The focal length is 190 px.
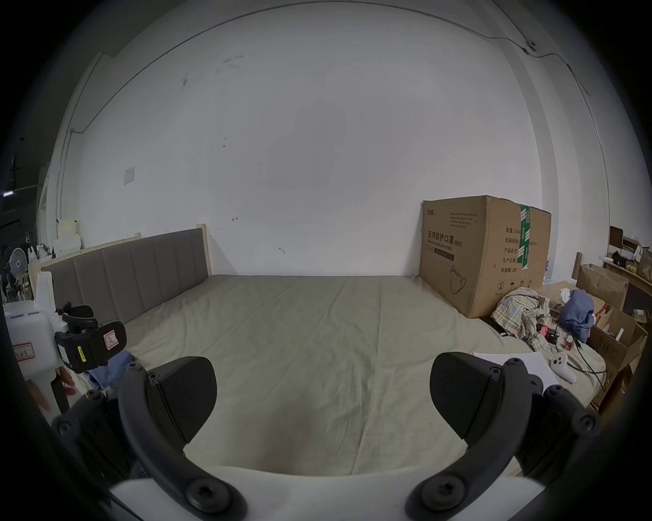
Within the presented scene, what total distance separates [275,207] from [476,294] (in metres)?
1.199

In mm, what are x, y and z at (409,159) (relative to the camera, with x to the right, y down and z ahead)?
(534, -653, 1054)

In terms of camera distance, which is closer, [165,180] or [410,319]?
[410,319]

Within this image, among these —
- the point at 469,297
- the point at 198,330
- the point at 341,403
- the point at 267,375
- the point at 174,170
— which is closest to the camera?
the point at 341,403

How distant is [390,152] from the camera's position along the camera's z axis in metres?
1.057

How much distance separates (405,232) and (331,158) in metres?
0.669

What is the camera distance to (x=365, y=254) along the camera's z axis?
122.8 cm

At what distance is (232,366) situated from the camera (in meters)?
0.445

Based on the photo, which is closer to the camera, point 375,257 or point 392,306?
point 392,306

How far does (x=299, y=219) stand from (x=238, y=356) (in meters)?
0.906

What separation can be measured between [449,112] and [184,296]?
6.848ft

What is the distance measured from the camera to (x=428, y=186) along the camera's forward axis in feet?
3.564

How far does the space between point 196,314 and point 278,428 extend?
646 mm

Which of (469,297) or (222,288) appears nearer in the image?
(469,297)

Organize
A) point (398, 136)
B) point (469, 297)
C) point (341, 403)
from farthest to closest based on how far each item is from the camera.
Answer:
point (398, 136) > point (469, 297) > point (341, 403)

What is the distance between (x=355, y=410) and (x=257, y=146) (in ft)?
4.693

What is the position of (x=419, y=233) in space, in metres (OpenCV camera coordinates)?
(0.615, -0.180, 1.173)

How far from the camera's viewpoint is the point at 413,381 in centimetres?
38.9

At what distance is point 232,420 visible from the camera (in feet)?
0.920

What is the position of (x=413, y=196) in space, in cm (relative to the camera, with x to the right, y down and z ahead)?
(56.4, -41.5, 111.7)

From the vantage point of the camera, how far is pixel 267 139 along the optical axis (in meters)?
1.084

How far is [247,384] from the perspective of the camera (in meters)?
0.388

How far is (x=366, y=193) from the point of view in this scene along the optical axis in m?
1.138
